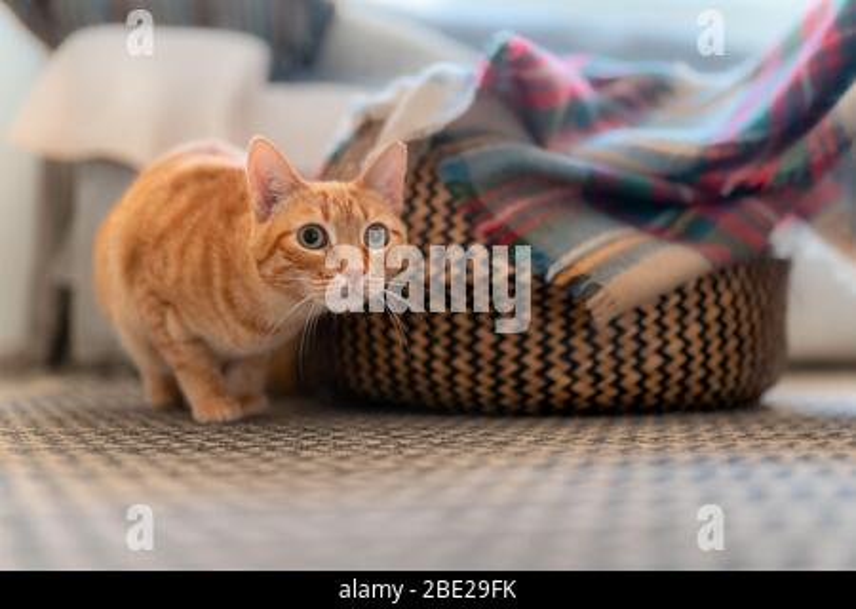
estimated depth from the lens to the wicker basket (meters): 1.19
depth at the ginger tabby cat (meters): 1.14
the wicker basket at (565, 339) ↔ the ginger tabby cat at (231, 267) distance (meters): 0.27
